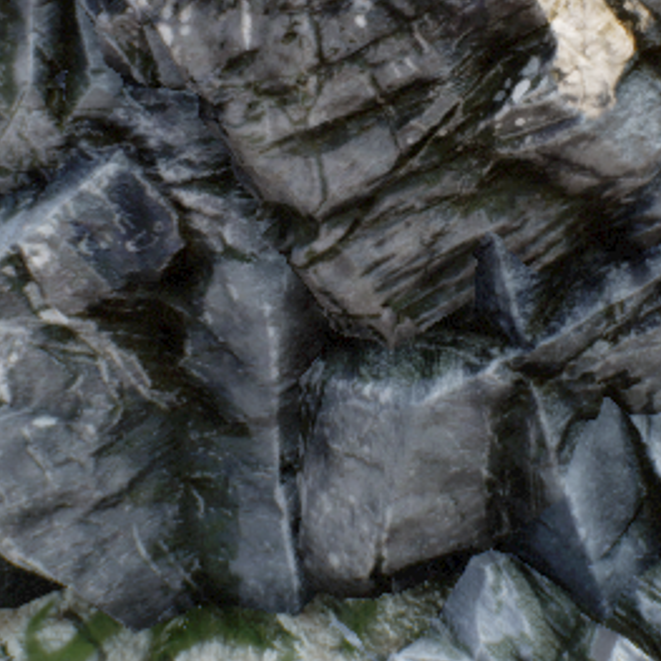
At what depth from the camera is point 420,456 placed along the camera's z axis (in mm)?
7705

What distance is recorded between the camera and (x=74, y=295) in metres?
7.20

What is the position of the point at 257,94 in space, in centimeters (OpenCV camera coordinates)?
(-55, -181, 598)

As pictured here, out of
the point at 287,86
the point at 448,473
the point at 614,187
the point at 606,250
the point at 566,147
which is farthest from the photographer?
the point at 448,473

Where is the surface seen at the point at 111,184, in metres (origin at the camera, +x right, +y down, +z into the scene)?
(-1.78, -1.24, 6.77)

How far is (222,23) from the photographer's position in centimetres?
574

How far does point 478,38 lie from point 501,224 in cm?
173

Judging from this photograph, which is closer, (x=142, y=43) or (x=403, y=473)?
(x=142, y=43)

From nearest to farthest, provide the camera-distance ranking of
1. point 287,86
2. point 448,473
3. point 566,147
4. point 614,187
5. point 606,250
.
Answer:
point 287,86 < point 566,147 < point 614,187 < point 606,250 < point 448,473

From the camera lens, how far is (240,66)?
589 centimetres

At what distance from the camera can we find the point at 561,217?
708 centimetres

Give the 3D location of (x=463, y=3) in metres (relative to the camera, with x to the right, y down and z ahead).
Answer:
(0.99, -2.42, 5.56)

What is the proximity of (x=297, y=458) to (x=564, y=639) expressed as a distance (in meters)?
3.01

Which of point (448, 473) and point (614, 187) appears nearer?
point (614, 187)

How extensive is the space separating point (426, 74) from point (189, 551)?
18.2ft

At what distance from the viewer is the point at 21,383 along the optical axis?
763 centimetres

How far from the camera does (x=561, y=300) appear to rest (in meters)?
7.48

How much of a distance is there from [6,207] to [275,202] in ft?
8.00

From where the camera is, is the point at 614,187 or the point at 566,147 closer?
the point at 566,147

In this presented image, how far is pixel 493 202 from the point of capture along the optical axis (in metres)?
6.80

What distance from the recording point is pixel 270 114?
6.04 metres

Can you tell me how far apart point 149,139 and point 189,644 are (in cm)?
528

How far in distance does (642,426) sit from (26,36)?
6.76 m
